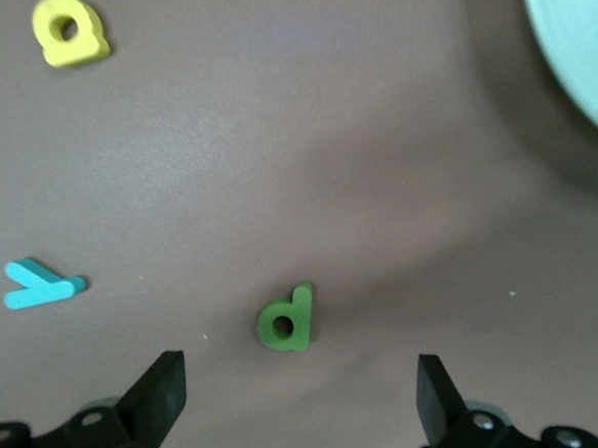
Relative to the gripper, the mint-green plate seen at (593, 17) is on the right.
